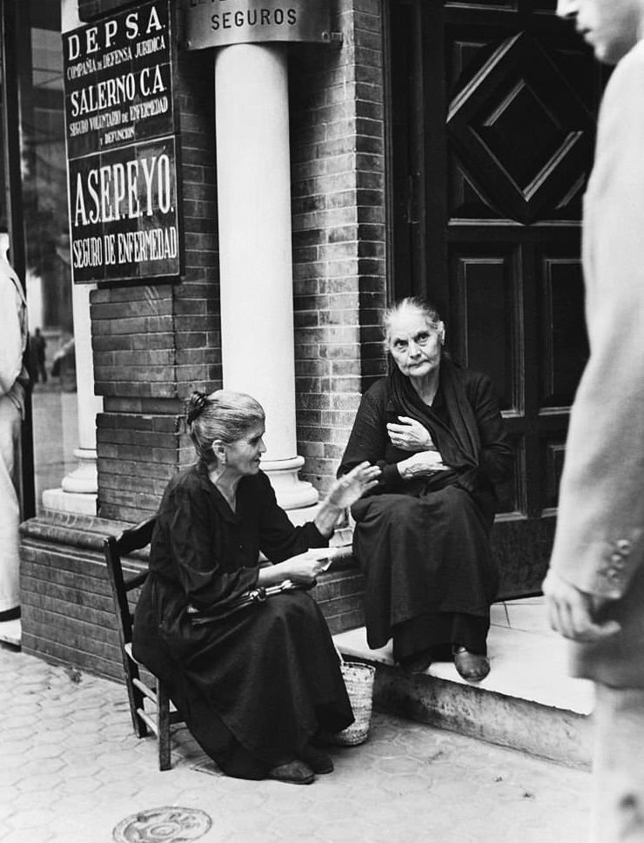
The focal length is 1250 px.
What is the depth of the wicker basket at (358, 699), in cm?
476.6
